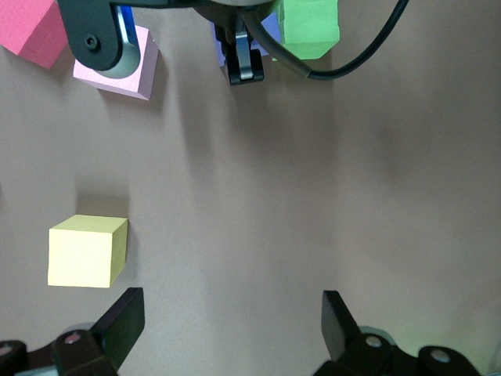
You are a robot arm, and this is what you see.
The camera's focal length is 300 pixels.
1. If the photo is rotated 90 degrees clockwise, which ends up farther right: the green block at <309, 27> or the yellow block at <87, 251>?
the green block
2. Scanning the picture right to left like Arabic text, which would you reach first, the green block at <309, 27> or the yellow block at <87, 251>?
the green block
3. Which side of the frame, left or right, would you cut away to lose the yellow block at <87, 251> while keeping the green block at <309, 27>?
left
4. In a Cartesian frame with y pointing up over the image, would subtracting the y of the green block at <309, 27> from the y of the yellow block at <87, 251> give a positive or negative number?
negative
